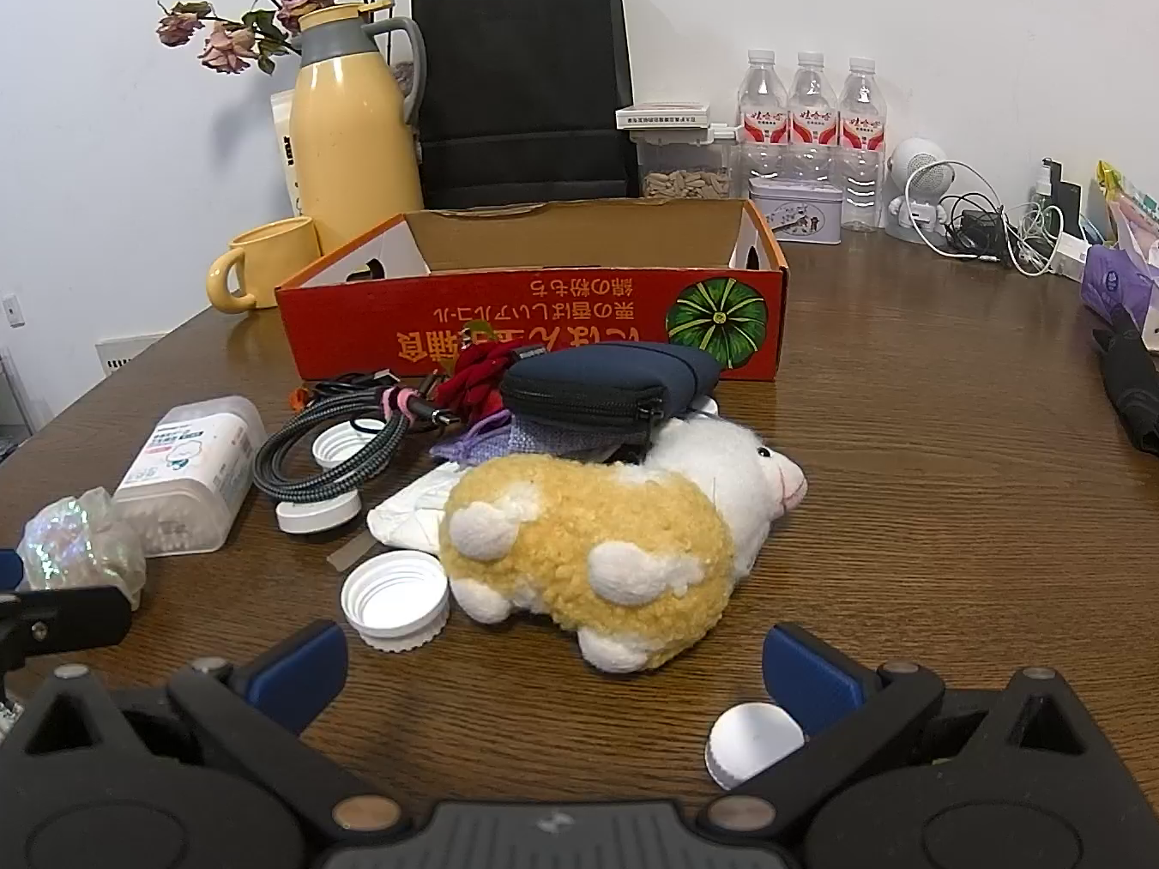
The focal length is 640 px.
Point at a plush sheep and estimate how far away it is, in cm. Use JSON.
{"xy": [634, 555], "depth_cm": 17.5}
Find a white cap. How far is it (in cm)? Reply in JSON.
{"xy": [391, 594], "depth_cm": 22.5}
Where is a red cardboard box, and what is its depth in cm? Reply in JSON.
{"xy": [729, 299], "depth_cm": 34.0}
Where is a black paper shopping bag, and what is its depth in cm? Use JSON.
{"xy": [529, 75], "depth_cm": 62.9}
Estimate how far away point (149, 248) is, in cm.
100.3
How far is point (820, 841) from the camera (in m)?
0.049
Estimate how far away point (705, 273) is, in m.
0.333
